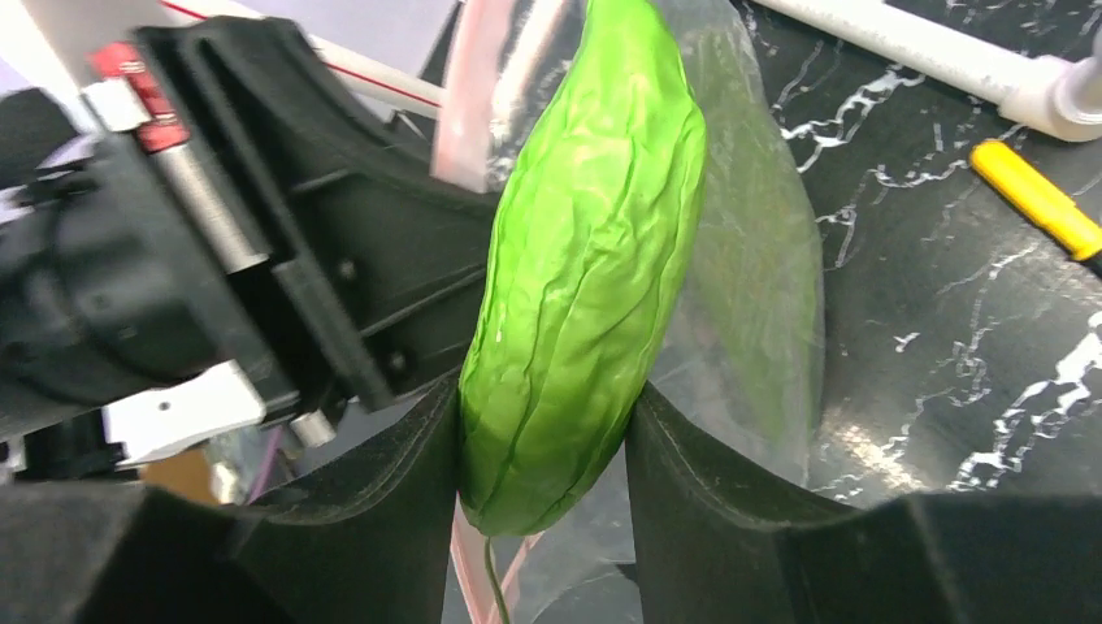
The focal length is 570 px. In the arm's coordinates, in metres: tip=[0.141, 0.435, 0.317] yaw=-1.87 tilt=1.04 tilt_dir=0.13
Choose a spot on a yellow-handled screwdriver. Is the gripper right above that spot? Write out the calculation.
Yellow-handled screwdriver: at (1036, 198)
Going straight down, the gripper lands at: (789, 354)
Gap right in the image ≈ 0.135 m
Gap up in the image ≈ 0.088 m
Image right, in the arm's axes = (cos(yaw), sin(yaw)) = (cos(-1.87), sin(-1.87)) = (-0.295, -0.956)
Image up, in the arm's axes = (-sin(yaw), cos(yaw)) = (0.956, -0.295)
Move = gap right × image right + gap up × image up = 0.135 × (-0.295, -0.956) + 0.088 × (0.956, -0.295) = (0.044, -0.155) m
Goal = tip + move = (0.141, 0.435) + (0.044, -0.155) = (0.185, 0.280) m
Length of the move = √(0.044² + (-0.155)²) = 0.161 m
Lined up (within 0.02 m)? 0.161 ≥ 0.02, so no
